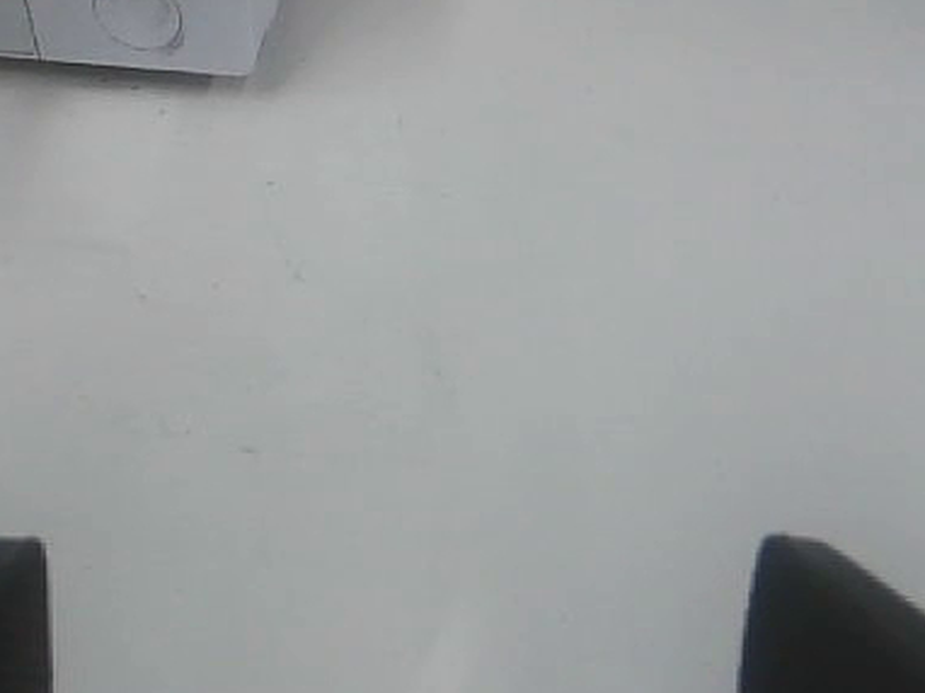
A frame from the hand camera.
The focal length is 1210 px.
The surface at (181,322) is 0 in above the table.
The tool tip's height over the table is 10 in.
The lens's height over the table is 14 in.
